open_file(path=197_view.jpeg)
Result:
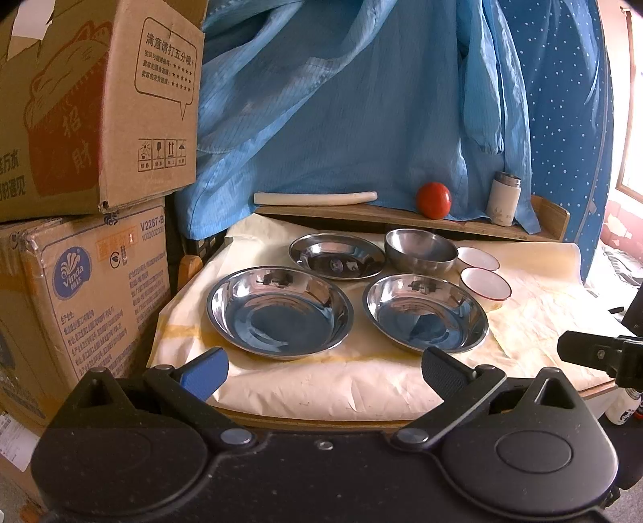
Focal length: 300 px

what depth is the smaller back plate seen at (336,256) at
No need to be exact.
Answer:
The depth at the smaller back plate seen at (336,256) is 0.54 meters.
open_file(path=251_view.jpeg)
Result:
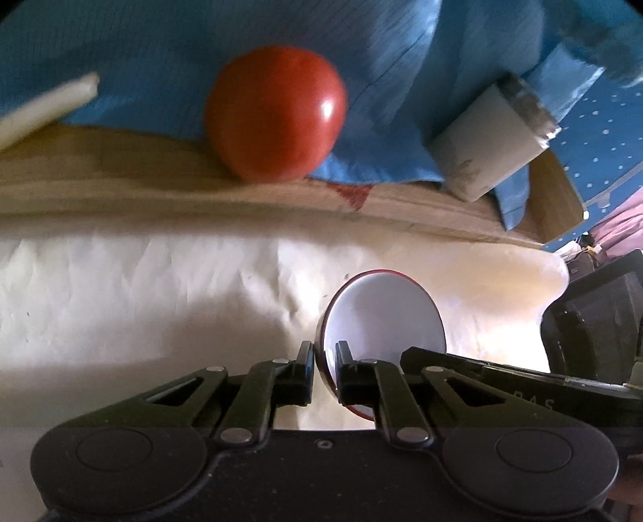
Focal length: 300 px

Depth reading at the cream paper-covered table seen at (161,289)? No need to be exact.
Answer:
By my estimate, the cream paper-covered table seen at (161,289) is 0.18 meters from the camera.
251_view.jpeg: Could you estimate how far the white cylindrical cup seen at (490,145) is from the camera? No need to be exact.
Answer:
From where the picture was taken, the white cylindrical cup seen at (490,145) is about 0.19 meters away.
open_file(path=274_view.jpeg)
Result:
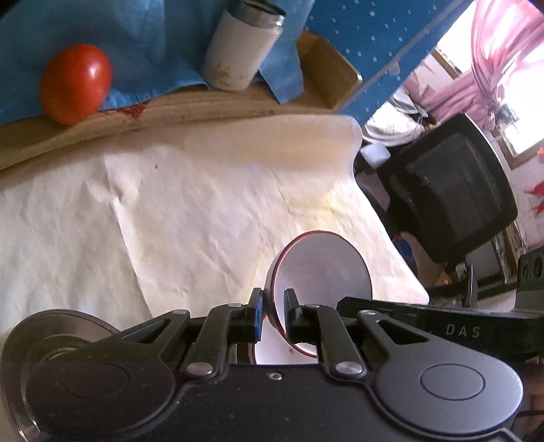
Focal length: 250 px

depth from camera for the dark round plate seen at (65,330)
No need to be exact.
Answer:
The camera is separated from the dark round plate seen at (65,330) by 0.14 meters.
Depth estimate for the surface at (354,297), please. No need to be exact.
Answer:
From where the picture was taken, the surface at (354,297) is about 0.18 meters away.
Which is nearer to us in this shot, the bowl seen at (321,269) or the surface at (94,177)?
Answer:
Looking at the bowl seen at (321,269) and the surface at (94,177), the camera sits closer to the bowl seen at (321,269).
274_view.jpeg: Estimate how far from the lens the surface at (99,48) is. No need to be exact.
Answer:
The distance between the lens and the surface at (99,48) is 0.14 meters.
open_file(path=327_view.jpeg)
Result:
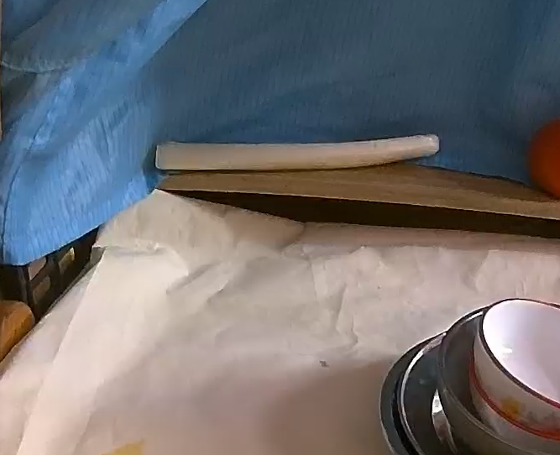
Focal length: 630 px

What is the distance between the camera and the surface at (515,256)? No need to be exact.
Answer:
The distance from the camera to the surface at (515,256) is 0.52 meters.
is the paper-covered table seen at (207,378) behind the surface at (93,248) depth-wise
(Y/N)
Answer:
N.
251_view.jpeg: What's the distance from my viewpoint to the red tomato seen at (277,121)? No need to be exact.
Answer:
The z-distance from the camera to the red tomato seen at (277,121) is 0.12 meters.
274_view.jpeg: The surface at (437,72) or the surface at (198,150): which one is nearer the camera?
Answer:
Measured from the camera, the closer of the surface at (437,72) and the surface at (198,150) is the surface at (198,150).
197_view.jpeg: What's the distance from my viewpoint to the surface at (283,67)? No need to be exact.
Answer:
From where the picture was taken, the surface at (283,67) is about 0.34 meters away.
